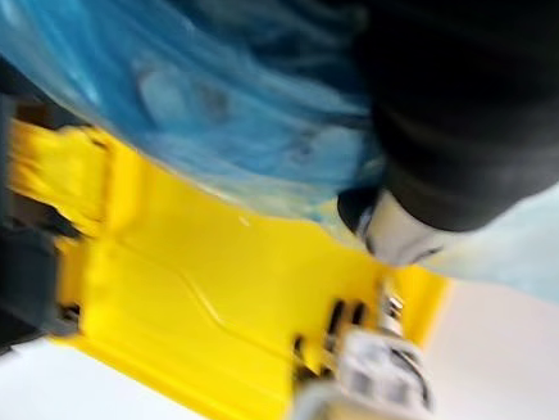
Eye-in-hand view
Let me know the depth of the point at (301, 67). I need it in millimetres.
Around 83 millimetres.

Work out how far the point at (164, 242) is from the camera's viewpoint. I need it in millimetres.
Around 323 millimetres.

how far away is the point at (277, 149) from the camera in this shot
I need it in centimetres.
Around 9.8 centimetres.

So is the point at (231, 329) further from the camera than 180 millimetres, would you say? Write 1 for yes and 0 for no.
1

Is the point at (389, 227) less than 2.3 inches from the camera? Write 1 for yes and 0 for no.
0

